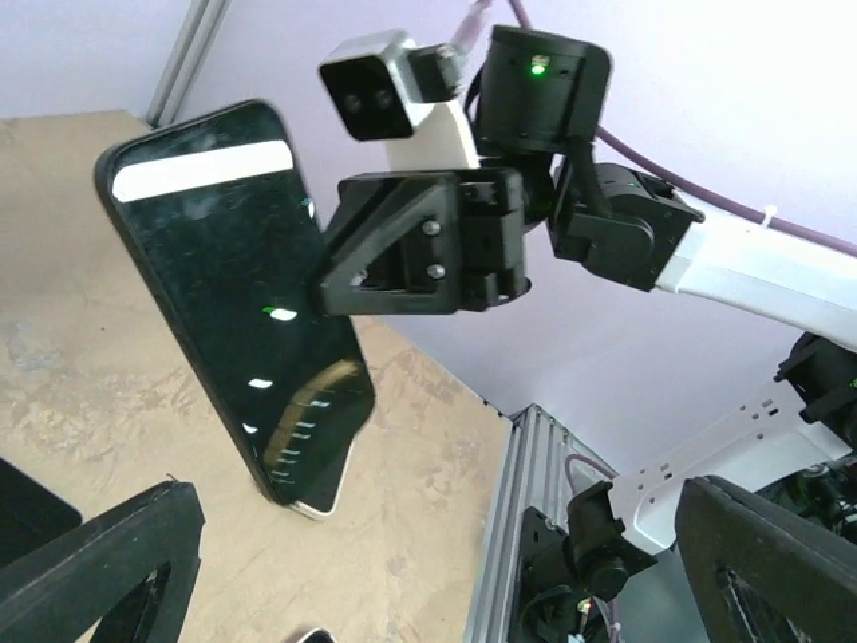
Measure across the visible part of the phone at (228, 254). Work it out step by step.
Real span: about 14.1 cm
Opposite edges: (177, 124), (317, 481)
Span in pixels = sqrt((317 - 177)^2 + (481 - 124)^2) = 383 px
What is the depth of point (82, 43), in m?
0.586
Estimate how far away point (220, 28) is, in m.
0.710
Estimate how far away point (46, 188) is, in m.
0.535
